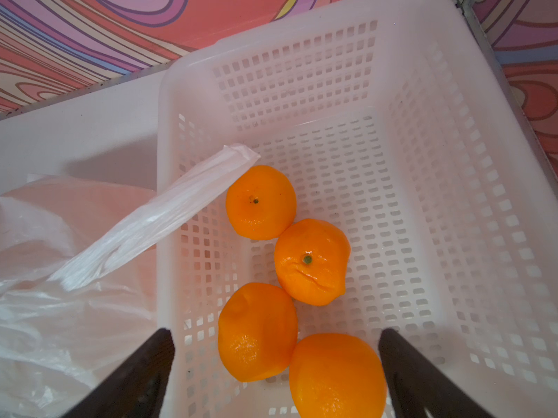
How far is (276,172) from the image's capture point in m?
0.24

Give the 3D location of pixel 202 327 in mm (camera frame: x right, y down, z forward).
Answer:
(-65, 93, 197)

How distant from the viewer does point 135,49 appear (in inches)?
15.29

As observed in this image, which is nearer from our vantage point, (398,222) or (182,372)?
(182,372)

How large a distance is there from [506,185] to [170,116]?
27.8 centimetres

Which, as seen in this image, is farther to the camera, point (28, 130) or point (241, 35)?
point (28, 130)

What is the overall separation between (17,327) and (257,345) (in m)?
0.15

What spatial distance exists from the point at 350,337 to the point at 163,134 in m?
0.24

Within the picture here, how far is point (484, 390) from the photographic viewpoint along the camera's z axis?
0.19m

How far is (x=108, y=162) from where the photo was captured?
1.155 feet

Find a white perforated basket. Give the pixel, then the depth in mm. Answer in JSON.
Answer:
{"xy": [422, 182], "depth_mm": 242}

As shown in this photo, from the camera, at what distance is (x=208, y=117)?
26.9cm

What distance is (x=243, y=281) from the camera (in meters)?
0.26

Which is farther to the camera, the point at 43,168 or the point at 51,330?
the point at 43,168

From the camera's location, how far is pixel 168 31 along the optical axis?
370 millimetres

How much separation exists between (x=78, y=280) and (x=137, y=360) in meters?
0.11

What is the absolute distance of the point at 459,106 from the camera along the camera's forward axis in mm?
192

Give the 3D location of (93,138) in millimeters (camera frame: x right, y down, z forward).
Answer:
(-298, -106, 370)
